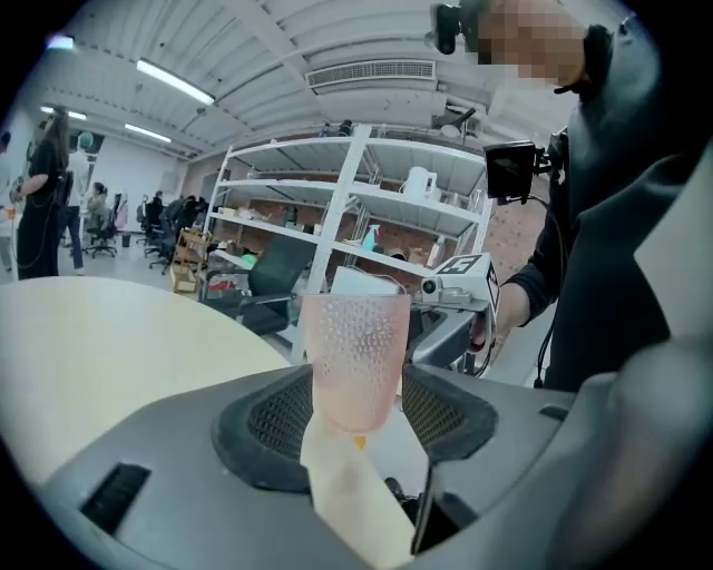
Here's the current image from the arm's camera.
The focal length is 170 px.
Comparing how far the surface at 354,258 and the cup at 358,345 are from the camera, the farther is the surface at 354,258.
